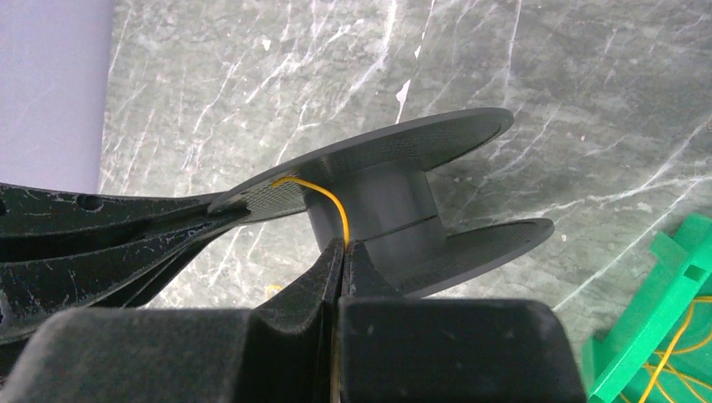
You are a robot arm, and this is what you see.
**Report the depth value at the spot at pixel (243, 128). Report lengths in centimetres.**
Approx. 43.3 centimetres

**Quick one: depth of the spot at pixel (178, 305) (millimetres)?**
Approx. 532 millimetres

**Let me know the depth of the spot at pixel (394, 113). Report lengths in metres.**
Approx. 0.336 metres

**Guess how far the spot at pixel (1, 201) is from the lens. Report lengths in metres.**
Approx. 0.116 metres

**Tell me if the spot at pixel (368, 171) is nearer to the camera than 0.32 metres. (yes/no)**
Yes

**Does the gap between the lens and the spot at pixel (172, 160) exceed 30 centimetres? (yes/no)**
Yes

